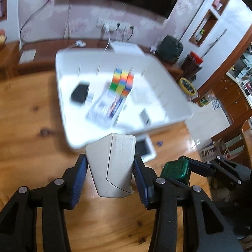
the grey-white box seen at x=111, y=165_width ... 3.9 cm
